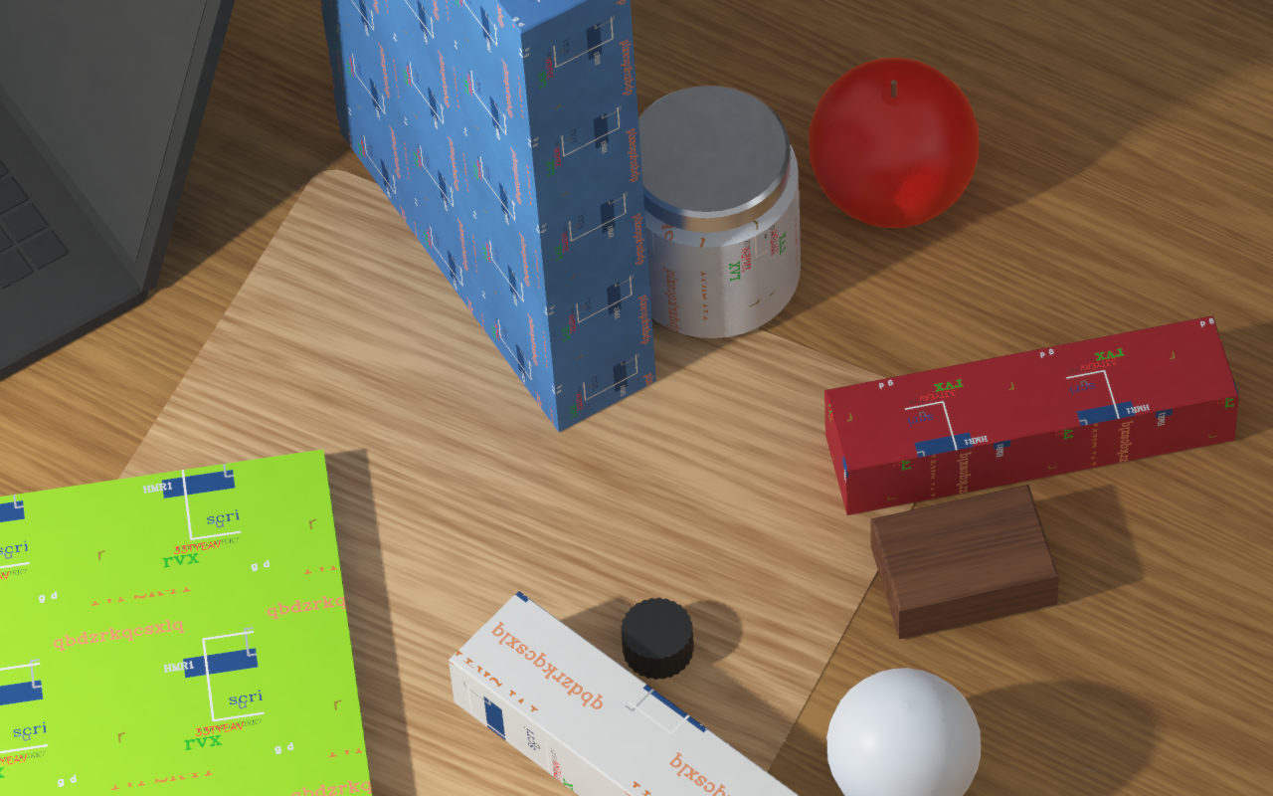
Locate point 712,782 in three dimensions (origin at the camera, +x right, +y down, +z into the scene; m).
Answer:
(0.033, 0.166, 2.316)

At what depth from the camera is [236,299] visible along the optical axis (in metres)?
2.515

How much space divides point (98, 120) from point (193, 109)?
85mm

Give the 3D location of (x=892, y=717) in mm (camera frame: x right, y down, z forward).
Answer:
(109, 137, 2299)

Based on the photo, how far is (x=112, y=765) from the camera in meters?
2.356

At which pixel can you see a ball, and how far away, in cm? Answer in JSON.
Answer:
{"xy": [903, 737], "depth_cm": 229.6}

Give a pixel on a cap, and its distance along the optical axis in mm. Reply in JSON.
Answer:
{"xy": [657, 638], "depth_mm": 2381}

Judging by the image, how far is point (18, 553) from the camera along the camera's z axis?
2419mm

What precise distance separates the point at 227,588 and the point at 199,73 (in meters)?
0.231

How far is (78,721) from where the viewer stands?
2369 millimetres

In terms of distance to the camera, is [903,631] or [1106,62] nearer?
[903,631]

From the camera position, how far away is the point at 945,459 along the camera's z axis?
2.411m

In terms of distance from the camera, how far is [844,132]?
2474 mm

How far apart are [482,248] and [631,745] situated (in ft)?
0.822

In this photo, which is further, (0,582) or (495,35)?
(0,582)

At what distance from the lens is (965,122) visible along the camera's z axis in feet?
8.146

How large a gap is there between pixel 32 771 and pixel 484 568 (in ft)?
0.741

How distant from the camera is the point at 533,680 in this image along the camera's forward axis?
2.348m
